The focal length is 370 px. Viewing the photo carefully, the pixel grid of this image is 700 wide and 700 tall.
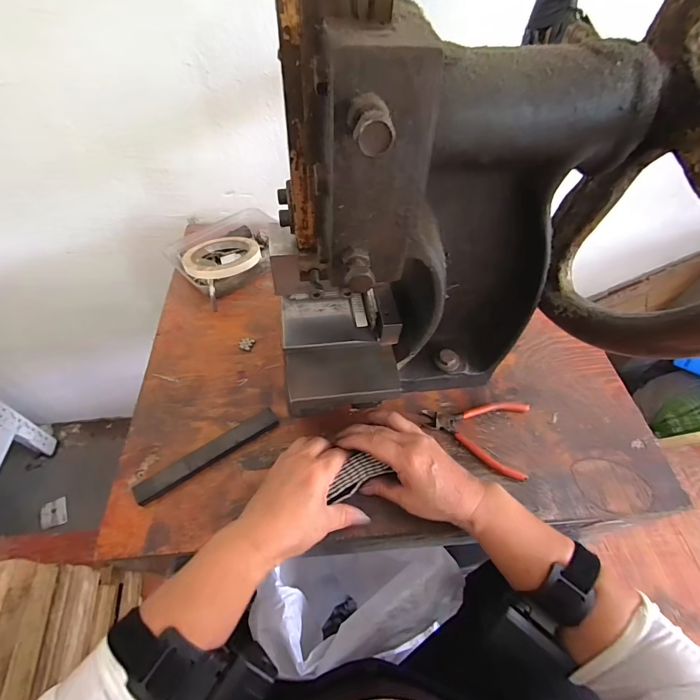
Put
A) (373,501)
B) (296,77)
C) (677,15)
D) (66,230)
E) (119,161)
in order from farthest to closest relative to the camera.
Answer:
(66,230) > (119,161) > (373,501) > (677,15) > (296,77)

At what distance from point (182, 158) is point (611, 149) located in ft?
1.829

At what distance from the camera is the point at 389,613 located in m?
0.543

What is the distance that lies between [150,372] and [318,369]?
0.756 feet

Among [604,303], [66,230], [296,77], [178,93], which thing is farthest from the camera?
[604,303]

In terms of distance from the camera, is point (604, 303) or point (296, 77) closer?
point (296, 77)

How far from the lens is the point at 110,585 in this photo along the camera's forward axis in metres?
0.434

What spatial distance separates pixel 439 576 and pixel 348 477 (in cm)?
34.3

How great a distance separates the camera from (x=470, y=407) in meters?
0.444

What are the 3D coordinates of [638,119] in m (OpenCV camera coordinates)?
(0.184, -0.147, 0.234)

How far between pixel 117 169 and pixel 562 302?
64.1 cm

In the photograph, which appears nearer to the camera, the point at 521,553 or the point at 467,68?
the point at 467,68

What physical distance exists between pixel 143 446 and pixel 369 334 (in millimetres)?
272

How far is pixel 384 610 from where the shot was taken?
543 mm

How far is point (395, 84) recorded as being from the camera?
0.167m

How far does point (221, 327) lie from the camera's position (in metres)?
0.498

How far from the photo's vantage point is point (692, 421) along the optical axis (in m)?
1.033

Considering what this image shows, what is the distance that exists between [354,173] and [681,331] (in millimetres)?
241

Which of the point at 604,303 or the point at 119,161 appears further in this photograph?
the point at 604,303

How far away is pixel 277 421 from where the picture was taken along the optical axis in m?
0.422

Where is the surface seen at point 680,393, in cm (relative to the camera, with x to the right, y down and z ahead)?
(96.4, 12.6, 107.5)

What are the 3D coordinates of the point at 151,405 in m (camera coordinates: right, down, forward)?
(-0.228, 0.064, 0.424)

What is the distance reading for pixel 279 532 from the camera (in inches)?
11.26
